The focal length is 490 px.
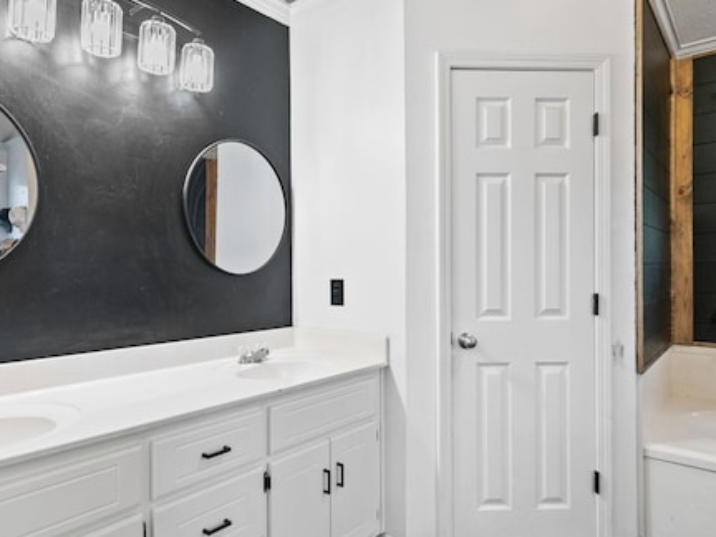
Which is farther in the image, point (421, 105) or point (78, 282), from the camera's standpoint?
point (421, 105)

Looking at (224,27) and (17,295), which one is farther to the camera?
(224,27)

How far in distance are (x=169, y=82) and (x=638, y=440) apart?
245cm

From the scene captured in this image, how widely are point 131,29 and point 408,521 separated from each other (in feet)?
7.36

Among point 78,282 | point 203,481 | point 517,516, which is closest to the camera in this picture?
point 203,481

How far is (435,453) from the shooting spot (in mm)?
2067

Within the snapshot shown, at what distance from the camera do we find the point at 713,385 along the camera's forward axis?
3184mm

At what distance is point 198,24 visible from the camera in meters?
2.09

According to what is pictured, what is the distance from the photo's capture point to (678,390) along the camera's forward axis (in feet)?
10.7

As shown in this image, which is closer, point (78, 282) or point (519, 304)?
point (78, 282)

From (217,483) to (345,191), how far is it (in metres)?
1.39

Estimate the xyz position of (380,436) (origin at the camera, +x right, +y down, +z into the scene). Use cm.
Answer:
(9, 72, 208)

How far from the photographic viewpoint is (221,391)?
1513mm

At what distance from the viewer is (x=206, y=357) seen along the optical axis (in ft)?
6.61

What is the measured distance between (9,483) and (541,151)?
215 centimetres

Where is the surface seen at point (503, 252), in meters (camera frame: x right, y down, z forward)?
(0.59, -0.06, 2.17)

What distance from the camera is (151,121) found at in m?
1.88

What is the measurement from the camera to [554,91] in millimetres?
2210

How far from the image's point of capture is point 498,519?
83.4 inches

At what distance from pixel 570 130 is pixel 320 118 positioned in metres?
1.08

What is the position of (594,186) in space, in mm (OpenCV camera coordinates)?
(954, -330, 2207)

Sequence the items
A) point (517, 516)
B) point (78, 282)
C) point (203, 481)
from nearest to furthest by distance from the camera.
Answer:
1. point (203, 481)
2. point (78, 282)
3. point (517, 516)

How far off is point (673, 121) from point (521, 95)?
1.65 meters
